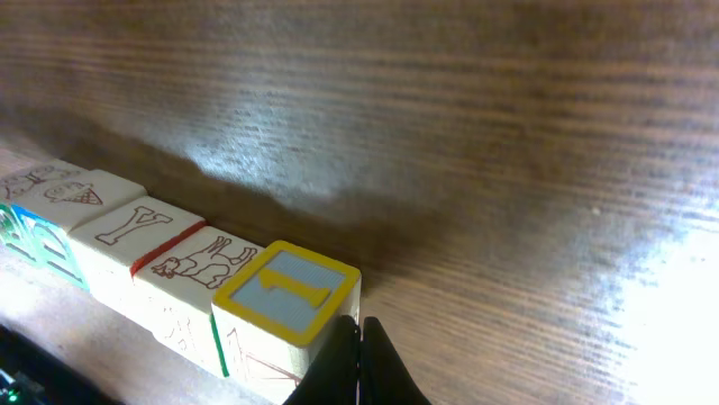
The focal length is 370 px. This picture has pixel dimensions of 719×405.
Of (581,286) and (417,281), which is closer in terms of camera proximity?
(581,286)

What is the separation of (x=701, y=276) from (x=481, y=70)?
5.5 cm

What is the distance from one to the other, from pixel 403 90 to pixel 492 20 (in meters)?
0.021

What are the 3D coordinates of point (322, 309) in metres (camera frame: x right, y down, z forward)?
(-0.008, 0.027, 0.091)

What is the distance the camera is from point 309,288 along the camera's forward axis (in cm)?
9.6

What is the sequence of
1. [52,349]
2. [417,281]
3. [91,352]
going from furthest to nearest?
1. [52,349]
2. [91,352]
3. [417,281]

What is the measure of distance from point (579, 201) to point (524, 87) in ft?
0.081

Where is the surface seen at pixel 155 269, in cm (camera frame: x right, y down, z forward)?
(-6.0, 2.0, 10.8)

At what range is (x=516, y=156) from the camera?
7.1 centimetres

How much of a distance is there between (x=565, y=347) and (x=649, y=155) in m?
0.048

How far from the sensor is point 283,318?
0.089 m

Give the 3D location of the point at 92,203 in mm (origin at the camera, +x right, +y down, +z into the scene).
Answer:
(-93, 1, 128)

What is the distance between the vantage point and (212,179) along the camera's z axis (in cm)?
11.8

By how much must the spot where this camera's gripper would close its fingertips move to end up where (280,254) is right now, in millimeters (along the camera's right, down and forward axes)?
(-22, -19, 11)

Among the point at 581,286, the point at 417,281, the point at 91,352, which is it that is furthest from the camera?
the point at 91,352

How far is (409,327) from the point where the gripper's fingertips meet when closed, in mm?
20

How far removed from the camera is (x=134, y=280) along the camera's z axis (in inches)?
4.23

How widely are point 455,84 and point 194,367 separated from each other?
201 mm

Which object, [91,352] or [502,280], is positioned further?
[91,352]

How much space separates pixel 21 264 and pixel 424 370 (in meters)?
0.305

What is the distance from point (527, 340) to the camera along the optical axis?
8.9 cm

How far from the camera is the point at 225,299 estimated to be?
9.3 cm

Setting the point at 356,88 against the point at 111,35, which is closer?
the point at 356,88

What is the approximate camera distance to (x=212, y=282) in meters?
0.104

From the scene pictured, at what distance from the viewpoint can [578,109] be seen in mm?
63

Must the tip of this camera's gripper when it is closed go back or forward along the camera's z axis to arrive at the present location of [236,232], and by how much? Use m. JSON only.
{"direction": "forward", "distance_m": 0.029}

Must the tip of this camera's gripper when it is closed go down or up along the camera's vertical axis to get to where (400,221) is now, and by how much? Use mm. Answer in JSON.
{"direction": "up", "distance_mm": 30}
